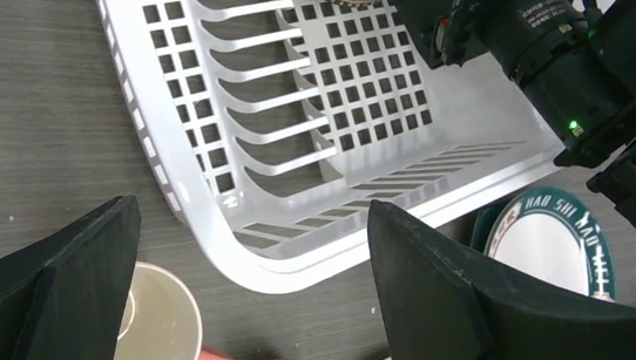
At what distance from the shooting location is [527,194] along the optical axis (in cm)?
53.5

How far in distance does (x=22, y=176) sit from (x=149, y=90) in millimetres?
157

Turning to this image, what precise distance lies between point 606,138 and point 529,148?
0.244ft

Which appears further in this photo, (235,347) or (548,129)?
(548,129)

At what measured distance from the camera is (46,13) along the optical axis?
1.101ft

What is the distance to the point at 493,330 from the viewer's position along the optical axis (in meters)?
0.076

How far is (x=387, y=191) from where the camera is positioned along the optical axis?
0.383 metres

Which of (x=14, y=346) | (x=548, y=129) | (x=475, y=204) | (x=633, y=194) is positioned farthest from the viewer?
(x=548, y=129)

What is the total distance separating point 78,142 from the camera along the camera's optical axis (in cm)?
34.3

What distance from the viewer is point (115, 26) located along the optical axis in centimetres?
22.5

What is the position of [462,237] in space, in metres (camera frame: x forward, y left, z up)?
(0.530, -0.142, -0.056)

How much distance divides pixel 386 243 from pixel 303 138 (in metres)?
0.306

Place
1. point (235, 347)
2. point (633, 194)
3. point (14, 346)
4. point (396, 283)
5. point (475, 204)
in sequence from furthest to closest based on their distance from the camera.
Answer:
point (235, 347) > point (475, 204) > point (633, 194) > point (396, 283) > point (14, 346)

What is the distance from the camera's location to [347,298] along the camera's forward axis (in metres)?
0.455

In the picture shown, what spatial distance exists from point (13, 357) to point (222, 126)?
0.327 m

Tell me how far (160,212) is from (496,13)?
27.6 centimetres

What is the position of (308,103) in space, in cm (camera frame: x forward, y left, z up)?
(42.6, 1.0, 6.5)

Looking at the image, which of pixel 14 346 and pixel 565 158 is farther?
pixel 565 158

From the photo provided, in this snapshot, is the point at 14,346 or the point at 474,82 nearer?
the point at 14,346

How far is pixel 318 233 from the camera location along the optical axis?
0.993 feet

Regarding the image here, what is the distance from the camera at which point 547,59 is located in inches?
12.92

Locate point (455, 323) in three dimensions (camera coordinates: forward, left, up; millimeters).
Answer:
(88, -22, -23)

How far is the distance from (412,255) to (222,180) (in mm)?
298
